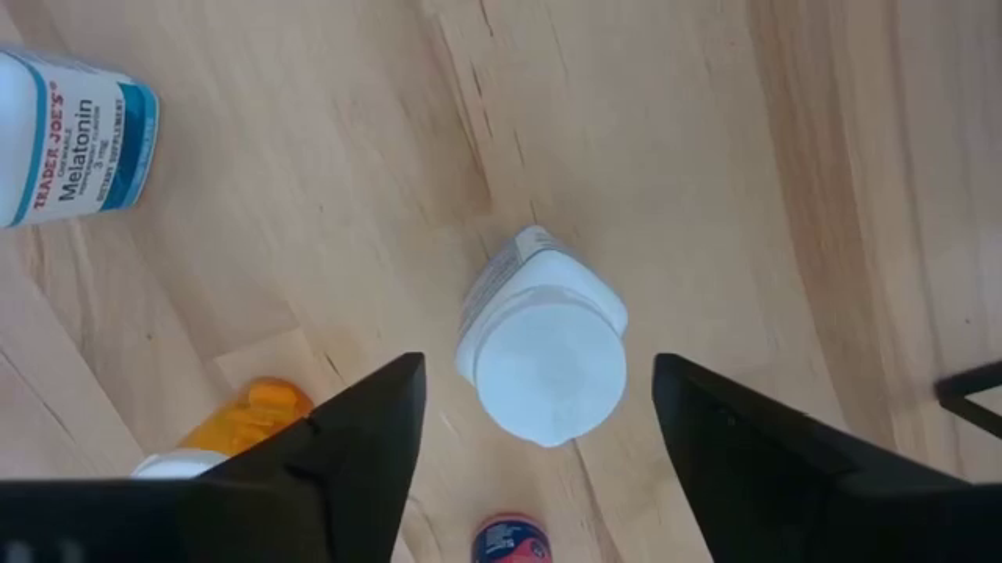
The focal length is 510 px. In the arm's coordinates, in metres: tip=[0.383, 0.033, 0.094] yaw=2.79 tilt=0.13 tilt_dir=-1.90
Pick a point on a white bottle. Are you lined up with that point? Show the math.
White bottle: pixel (542, 340)
Going straight down, the gripper lands at: (540, 345)
Offset right in the picture ≈ 0.001 m
Offset up in the picture ≈ 0.001 m
Picture right, in the arm's axes = (cos(yaw), sin(yaw)) = (cos(2.79), sin(2.79)) = (-0.939, 0.344)
Picture up, in the arm's axes = (-sin(yaw), cos(yaw)) = (-0.344, -0.939)
Move = offset right × picture right + offset up × picture up = 0.001 × (-0.939, 0.344) + 0.001 × (-0.344, -0.939) = (-0.001, -0.001) m
Target = tip + move = (0.383, 0.033) + (-0.001, -0.001) = (0.382, 0.032) m
Distance to move = √((-0.001)² + (-0.001)²) = 0.001 m
Lined up (within 0.02 m)? 0.001 < 0.02, so yes
